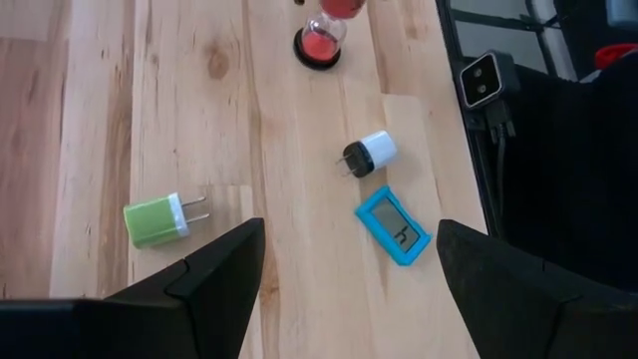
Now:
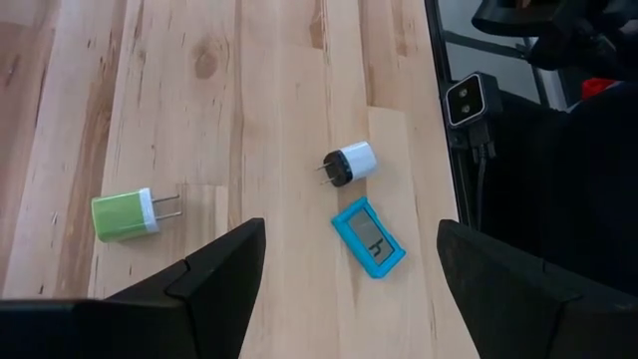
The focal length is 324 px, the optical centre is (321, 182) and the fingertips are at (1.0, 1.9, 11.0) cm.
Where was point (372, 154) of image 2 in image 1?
[391, 142]
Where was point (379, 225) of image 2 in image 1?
[403, 213]
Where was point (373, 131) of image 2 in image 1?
[389, 118]
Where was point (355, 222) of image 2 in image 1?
[379, 212]
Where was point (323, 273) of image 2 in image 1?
[351, 264]
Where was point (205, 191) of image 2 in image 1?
[230, 192]
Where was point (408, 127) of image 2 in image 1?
[423, 112]
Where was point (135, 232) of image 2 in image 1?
[167, 237]
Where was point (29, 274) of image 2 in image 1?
[71, 284]
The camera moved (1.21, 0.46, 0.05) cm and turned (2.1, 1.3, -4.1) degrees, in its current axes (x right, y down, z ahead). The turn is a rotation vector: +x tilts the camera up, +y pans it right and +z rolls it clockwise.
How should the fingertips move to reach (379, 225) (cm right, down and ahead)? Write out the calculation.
In image 1: (403, 213)
Lens distortion: small
Without the rotation = (403, 213) rotated by (-2.1, -1.3, 4.1) degrees = (393, 230)
Disparity in x = 393 − 379 = 14 px
Pixels from centre = 393 − 321 = 72 px
Depth = (focal length × move right − pixels from centre × move ahead) ÷ disparity = (324 × 1.21 − 72 × 0.05) ÷ 14 = (392.04 − 3.6) ÷ 14 = 388.44 ÷ 14 = 27.7 cm
Right of the camera = (x − centre x) × depth ÷ focal length = (379 − 321) × 27.7 ÷ 324 = 5.0 cm
Down from the camera = (y − centre y) × depth ÷ focal length = (225 − 182) × 27.7 ÷ 324 = 3.7 cm
From the fingertips = (right, down, depth) − fingertips = (5.0, 3.7, 27.7) − (1.0, 1.9, 11.0) = (4.0, 1.8, 16.7) cm
Would closing now pinch that exact spot? no
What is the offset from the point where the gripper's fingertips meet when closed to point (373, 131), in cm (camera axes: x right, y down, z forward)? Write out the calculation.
In image 1: (389, 118)
Lens distortion: small
Without the rotation = (389, 118) rotated by (-2.1, -1.3, 4.1) degrees = (385, 135)
Disparity in x = 385 − 373 = 12 px
Pixels from centre = 385 − 321 = 64 px
Depth = (focal length × move right − pixels from centre × move ahead) ÷ disparity = (324 × 1.21 − 64 × 0.05) ÷ 12 = (392.04 − 3.2) ÷ 12 = 388.84 ÷ 12 = 32.4 cm
Right of the camera = (x − centre x) × depth ÷ focal length = (373 − 321) × 32.4 ÷ 324 = 5.2 cm
Down from the camera = (y − centre y) × depth ÷ focal length = (131 − 182) × 32.4 ÷ 324 = -5.1 cm
From the fingertips = (right, down, depth) − fingertips = (5.2, -5.1, 32.4) − (1.0, 1.9, 11.0) = (4.2, -7.0, 21.4) cm
Would closing now pinch that exact spot? no
